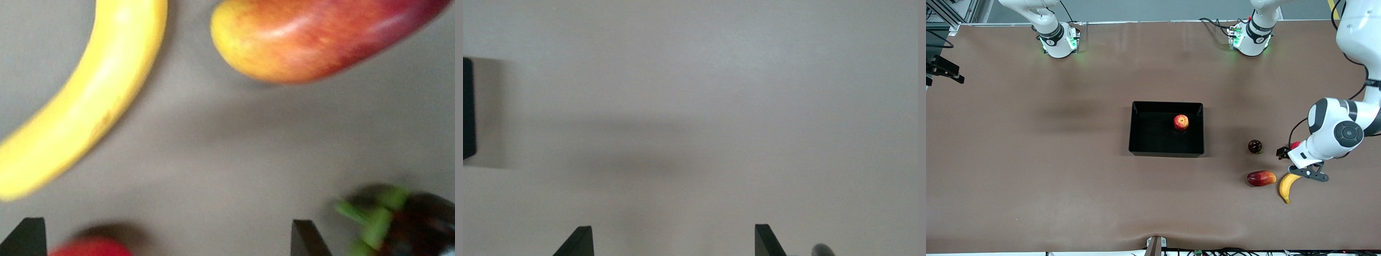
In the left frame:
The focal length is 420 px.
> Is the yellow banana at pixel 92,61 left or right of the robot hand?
Left
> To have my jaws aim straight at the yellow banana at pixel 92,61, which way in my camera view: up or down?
Up
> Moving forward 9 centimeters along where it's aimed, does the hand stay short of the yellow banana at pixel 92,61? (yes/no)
No
